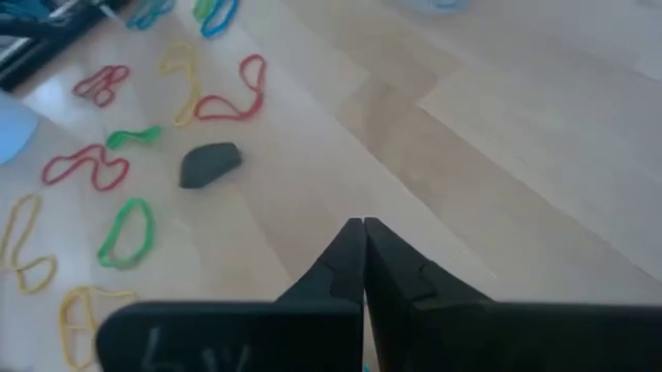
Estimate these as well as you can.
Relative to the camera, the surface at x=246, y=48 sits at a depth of 0.351 m.
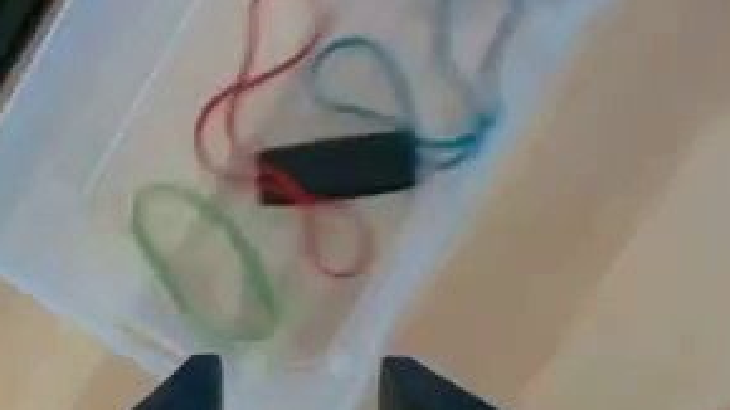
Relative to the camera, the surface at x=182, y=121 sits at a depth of 0.317 m.
